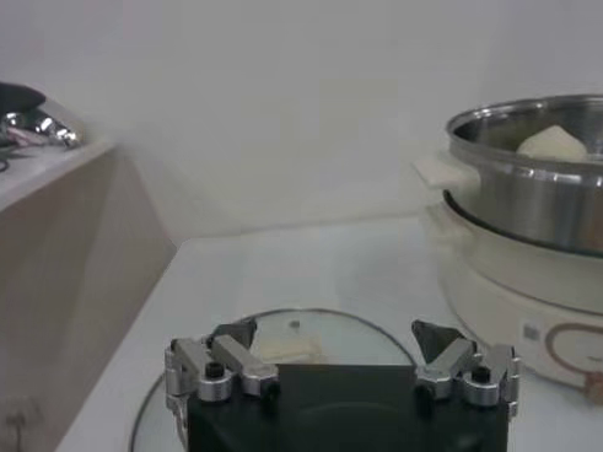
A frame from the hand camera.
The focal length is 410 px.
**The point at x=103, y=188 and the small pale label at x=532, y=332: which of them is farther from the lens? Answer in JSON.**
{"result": "point at x=103, y=188"}

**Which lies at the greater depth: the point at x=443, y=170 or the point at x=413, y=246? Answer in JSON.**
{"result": "point at x=413, y=246"}

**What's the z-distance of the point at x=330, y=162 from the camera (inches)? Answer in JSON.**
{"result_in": 27.2}

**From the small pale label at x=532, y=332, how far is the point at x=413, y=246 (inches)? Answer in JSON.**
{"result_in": 11.3}

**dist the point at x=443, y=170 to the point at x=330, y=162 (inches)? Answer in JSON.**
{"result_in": 13.0}

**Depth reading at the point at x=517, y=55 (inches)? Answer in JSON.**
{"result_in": 24.0}

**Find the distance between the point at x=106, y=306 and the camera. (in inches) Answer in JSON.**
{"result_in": 32.5}

